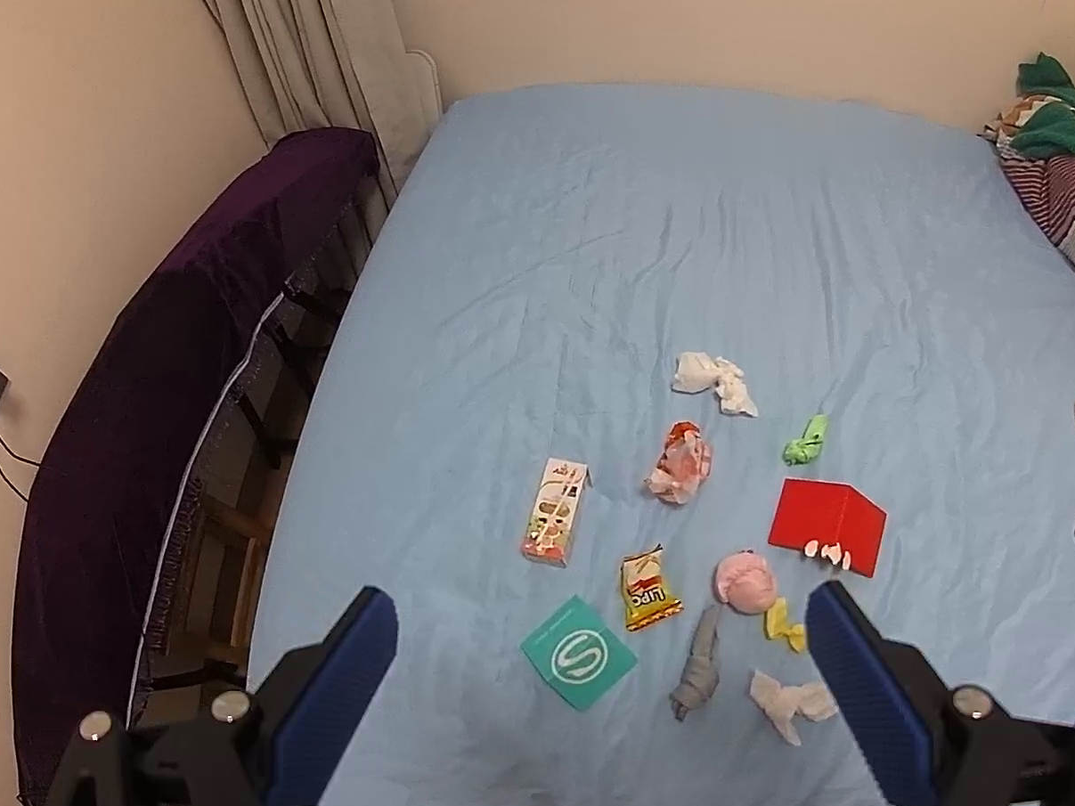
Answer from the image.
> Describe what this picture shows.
A two-jawed gripper is held over a bed with a light blue sheet, on which small items such as crumpled tissues, wrappers, knotted scraps and a small carton are scattered.
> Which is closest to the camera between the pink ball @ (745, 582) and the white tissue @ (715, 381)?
The pink ball
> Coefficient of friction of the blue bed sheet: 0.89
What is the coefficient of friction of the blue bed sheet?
0.89
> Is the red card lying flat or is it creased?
Creased down a fold
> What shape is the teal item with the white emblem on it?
The teal item is square.
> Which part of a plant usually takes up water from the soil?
The roots
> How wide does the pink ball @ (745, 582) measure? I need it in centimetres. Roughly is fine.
About 7 cm
